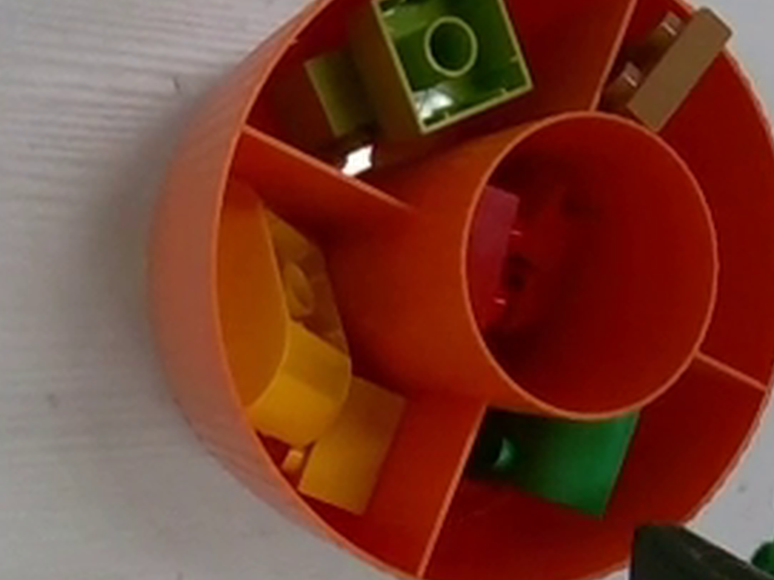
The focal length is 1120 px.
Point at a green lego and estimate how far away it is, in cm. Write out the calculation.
Pixel: (435, 52)
Edge pixels: (360, 79), (510, 25)
Apparent span = √((510 − 360)² + (79 − 25)²) = 159 px
Actual span ≈ 3.6 cm
Depth = focal length × actual span ÷ apparent span = 1120 × 3.6 ÷ 159 = 25.4 cm
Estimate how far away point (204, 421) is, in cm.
27.0
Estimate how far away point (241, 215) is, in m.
0.25
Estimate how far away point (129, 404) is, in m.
0.31
